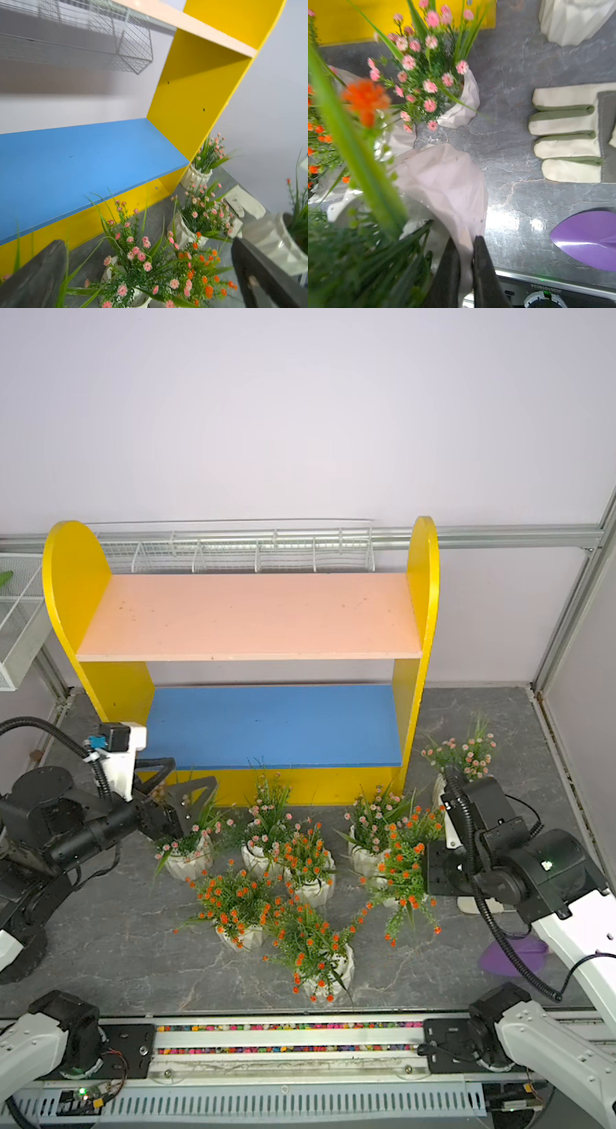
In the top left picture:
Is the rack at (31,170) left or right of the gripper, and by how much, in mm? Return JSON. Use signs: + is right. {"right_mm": -195}
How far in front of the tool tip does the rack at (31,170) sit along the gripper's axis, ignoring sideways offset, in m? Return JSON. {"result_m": 0.187}
